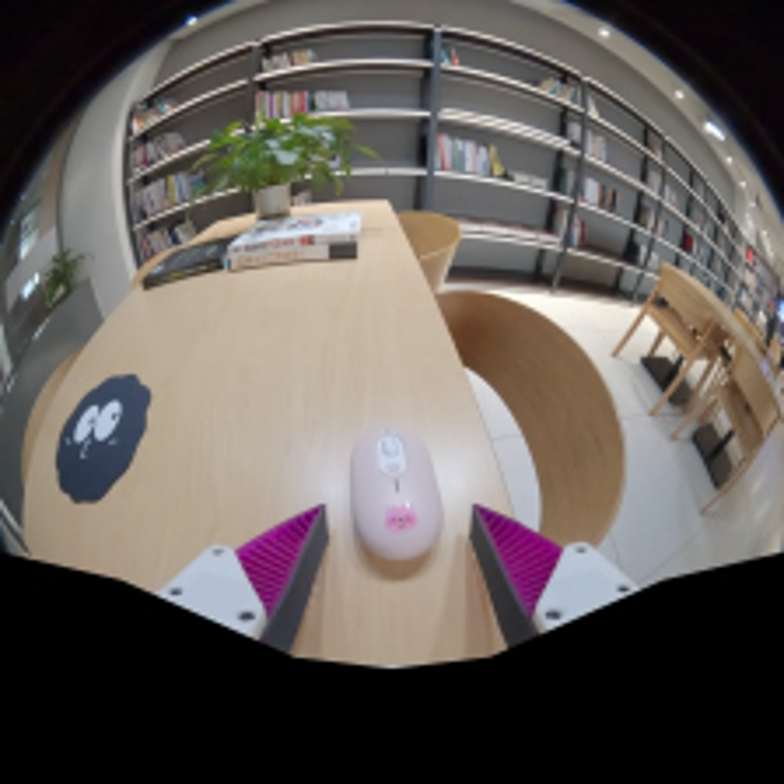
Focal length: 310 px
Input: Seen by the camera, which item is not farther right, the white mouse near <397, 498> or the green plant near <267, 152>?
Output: the green plant
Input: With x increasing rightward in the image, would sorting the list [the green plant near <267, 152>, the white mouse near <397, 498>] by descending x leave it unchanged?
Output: no
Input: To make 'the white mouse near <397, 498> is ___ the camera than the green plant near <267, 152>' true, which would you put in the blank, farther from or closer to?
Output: closer to
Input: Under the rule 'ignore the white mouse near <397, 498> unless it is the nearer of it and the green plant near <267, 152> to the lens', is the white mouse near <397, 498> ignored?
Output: no
